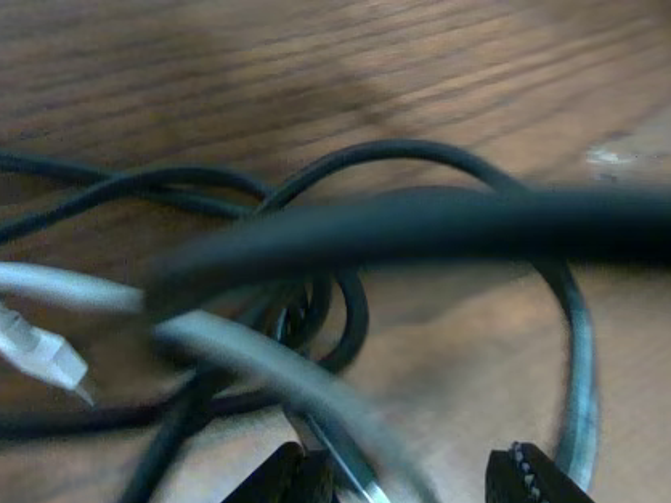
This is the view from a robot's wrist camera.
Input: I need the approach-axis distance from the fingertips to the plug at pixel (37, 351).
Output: 3.4 centimetres
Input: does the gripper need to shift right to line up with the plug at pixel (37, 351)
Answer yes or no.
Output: no
